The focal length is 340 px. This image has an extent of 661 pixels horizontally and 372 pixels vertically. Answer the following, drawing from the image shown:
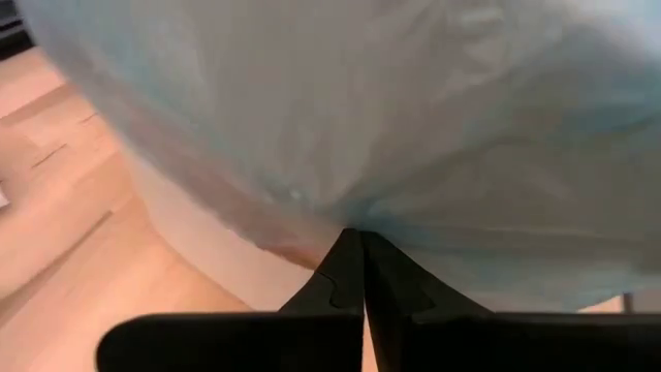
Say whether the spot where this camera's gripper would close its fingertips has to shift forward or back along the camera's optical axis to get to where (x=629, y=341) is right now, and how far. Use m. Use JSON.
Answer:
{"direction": "back", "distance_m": 0.074}

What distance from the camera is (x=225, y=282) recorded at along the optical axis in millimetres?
272

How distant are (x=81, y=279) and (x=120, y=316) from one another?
0.042 metres

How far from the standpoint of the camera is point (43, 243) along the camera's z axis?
0.253 m

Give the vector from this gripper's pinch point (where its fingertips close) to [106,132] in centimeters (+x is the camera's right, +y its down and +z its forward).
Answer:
(-22.3, -7.2, 20.2)

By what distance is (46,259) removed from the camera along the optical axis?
9.77 inches

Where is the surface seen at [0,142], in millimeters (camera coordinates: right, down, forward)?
(-279, -40, 278)

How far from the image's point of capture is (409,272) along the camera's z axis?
0.074 metres

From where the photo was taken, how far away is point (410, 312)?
5.9 centimetres

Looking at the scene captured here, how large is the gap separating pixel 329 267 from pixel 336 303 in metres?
0.017

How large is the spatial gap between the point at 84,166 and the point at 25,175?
0.040 metres

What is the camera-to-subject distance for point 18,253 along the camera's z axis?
244mm

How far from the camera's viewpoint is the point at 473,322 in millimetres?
39

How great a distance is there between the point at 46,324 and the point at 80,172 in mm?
125

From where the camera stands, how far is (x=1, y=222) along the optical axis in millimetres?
250

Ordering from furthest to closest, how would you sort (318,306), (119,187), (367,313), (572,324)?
1. (119,187)
2. (367,313)
3. (318,306)
4. (572,324)

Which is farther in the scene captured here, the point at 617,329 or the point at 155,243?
the point at 155,243

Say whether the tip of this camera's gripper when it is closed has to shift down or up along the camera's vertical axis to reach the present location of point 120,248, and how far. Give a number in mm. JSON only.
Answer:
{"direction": "down", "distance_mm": 29}

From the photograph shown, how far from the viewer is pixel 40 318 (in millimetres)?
231

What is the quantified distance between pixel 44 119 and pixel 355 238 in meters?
0.343

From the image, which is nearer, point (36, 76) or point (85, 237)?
point (85, 237)

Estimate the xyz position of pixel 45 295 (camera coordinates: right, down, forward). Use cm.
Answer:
(-20.7, 7.6, 23.8)

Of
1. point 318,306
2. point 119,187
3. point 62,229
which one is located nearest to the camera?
point 318,306

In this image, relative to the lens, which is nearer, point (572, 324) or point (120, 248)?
point (572, 324)

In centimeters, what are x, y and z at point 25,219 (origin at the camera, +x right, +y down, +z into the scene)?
(-23.9, 2.3, 25.6)

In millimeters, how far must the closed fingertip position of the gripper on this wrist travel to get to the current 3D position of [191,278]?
216

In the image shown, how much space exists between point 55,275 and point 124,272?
1.76 inches
